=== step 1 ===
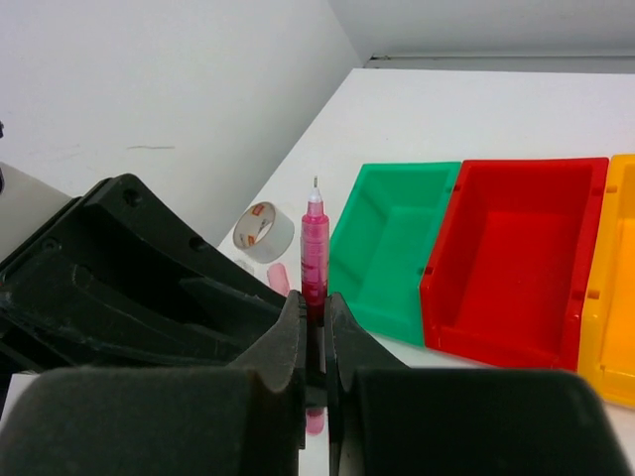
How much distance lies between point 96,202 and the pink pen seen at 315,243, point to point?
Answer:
8.7 cm
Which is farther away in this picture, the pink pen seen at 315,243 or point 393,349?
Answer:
Point 393,349
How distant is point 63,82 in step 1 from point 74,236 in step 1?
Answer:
53.5 cm
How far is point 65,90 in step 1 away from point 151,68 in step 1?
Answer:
12.7 cm
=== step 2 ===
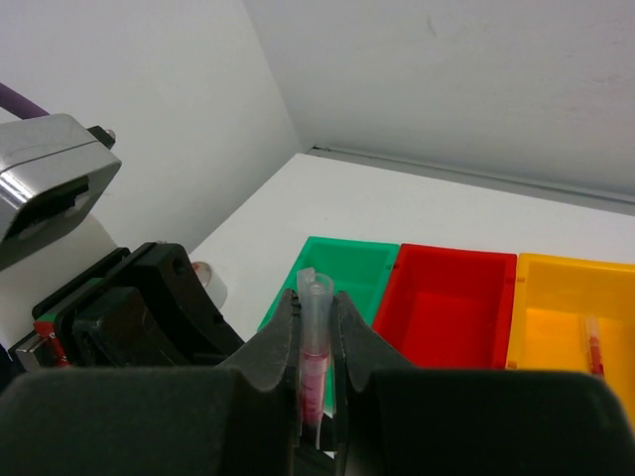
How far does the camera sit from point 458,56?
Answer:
54.3 cm
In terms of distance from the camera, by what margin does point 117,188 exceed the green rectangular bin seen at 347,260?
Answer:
16.9 cm
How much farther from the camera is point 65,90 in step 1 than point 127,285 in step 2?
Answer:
40.2 cm
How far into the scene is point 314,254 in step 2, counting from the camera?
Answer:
49.5 cm
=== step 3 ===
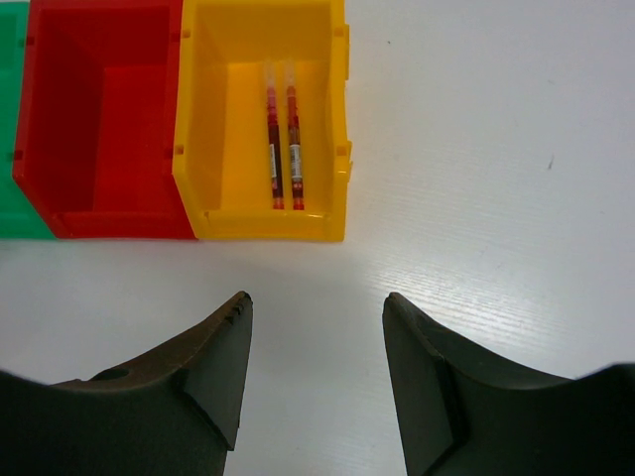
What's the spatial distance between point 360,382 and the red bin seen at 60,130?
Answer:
31.4 cm
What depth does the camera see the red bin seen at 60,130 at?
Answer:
30.7 cm
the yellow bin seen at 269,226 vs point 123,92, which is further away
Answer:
Point 123,92
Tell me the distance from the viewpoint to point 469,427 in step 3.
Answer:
6.3 cm
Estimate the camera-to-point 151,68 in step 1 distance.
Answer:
61.1 cm
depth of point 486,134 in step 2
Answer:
60.0 cm
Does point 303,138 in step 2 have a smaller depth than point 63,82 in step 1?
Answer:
No
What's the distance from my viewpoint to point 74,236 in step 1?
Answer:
14.8 cm
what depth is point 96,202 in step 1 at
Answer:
14.8 cm
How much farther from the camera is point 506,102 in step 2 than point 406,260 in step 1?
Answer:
9.3 cm
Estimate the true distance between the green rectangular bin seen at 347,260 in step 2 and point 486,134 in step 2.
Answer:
31.3 cm
